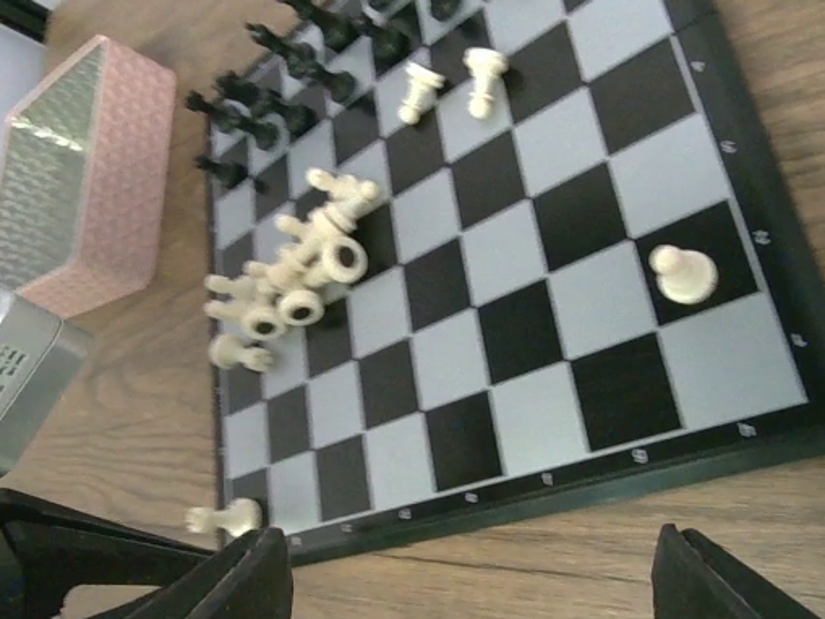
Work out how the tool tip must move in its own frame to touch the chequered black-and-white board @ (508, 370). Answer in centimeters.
Go 1.4cm to the right, 3.3cm down and 12.8cm forward.
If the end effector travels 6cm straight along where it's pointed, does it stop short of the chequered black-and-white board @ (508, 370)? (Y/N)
Y.
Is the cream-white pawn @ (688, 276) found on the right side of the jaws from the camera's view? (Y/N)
Y.
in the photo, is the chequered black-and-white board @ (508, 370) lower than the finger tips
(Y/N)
N.
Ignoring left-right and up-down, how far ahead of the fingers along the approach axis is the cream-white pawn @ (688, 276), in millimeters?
Roughly 103mm.
